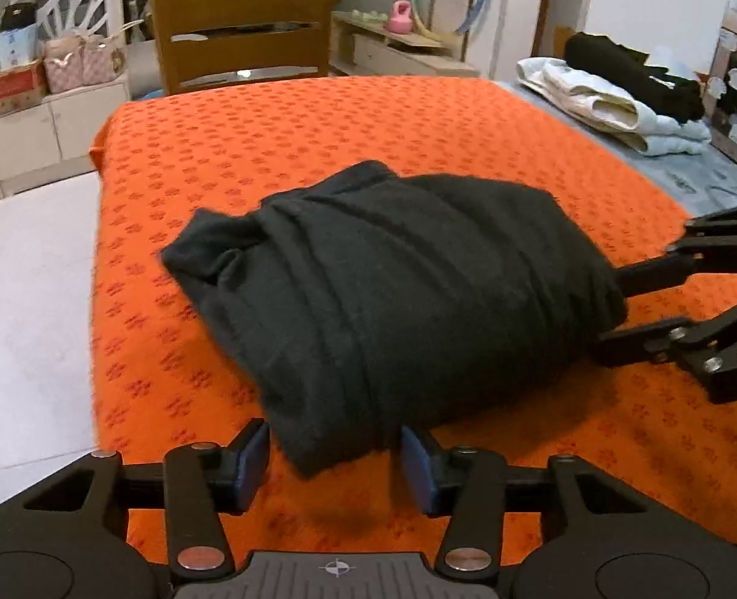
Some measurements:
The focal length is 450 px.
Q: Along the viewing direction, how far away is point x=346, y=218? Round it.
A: 0.19 metres
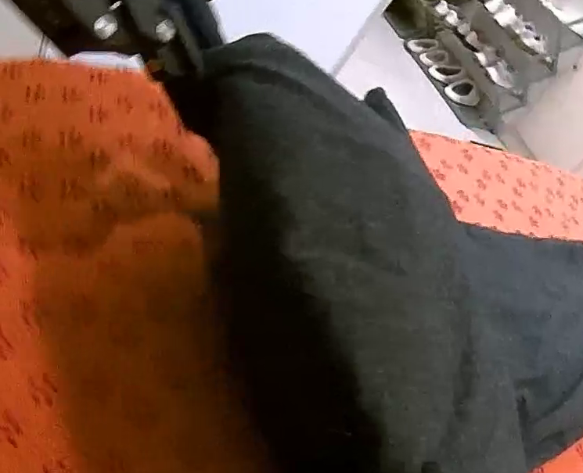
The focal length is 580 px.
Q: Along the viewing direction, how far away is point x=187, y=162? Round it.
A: 0.27 metres
